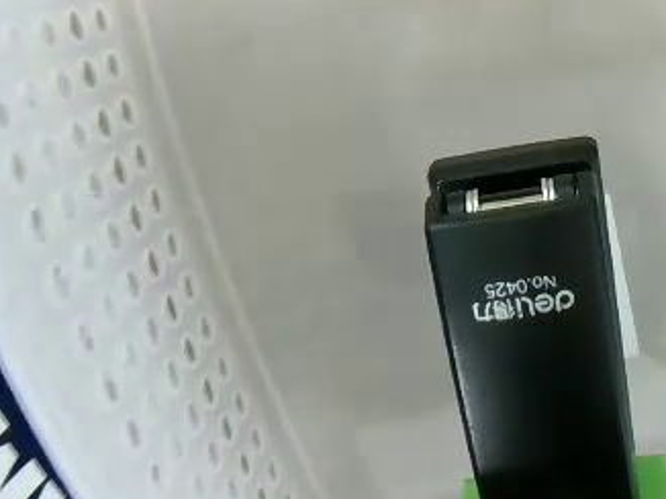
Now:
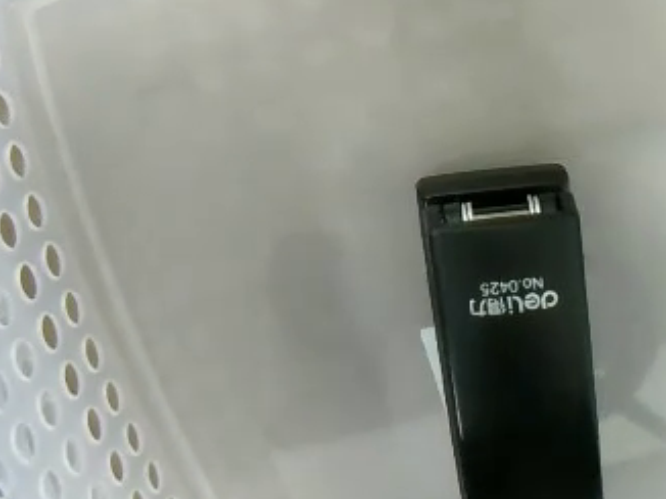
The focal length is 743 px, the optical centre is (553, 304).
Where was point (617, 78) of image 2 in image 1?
[665, 45]
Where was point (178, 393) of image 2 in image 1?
[273, 335]
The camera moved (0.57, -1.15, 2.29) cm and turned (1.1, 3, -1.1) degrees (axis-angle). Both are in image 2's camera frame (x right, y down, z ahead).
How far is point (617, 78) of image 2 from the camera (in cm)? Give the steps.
In image 1: (665, 45)
Lens distortion: too large to triangulate
Depth ≈ 15.7 cm
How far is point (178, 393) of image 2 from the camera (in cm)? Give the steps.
In image 1: (273, 335)
Lens distortion: too large to triangulate
Depth ≈ 17.0 cm
